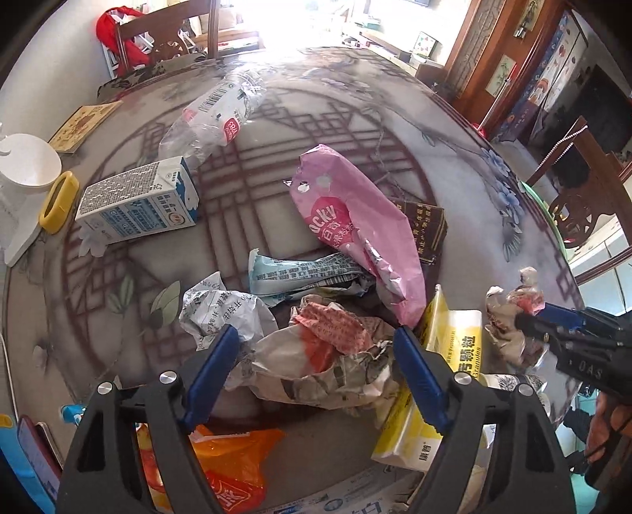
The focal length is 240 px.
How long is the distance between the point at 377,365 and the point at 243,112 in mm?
264

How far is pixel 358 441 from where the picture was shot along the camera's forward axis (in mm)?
136

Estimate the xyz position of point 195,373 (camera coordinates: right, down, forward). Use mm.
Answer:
(-43, 38, 72)

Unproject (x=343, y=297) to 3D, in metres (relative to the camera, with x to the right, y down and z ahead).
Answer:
(0.020, 0.023, 0.177)

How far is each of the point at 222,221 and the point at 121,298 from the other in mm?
114

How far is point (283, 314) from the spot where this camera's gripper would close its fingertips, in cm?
4.4

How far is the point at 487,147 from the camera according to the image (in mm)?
311

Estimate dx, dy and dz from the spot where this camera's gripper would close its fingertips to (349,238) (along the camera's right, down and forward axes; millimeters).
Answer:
(22, -53, 25)

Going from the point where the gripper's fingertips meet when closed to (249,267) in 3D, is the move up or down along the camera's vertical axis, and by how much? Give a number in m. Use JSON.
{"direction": "up", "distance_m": 0.034}

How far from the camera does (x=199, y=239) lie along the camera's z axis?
7.26 inches

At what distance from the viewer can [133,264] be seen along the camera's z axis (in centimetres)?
16.8

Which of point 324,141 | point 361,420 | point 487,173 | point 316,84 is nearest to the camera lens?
point 361,420

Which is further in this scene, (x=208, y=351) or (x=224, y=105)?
(x=224, y=105)

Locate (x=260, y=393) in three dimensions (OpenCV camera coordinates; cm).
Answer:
(-3.1, 7.0, 11.9)

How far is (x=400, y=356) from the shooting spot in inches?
3.87

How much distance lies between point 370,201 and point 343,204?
0.019m

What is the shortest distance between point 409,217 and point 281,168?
0.130 meters

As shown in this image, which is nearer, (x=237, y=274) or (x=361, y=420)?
(x=361, y=420)

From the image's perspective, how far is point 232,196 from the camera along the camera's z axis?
0.204 meters

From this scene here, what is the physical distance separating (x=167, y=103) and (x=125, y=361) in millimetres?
376

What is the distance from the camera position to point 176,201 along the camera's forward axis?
0.152 m

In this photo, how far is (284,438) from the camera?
0.436 ft

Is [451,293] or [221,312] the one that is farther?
[451,293]

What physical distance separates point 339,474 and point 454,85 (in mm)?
2868

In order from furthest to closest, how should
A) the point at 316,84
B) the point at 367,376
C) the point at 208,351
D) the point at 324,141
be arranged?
the point at 316,84 > the point at 324,141 > the point at 367,376 > the point at 208,351

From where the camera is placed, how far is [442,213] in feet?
0.615

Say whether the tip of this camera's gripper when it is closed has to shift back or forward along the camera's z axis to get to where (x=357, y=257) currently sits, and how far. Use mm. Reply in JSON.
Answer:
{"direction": "forward", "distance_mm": 22}
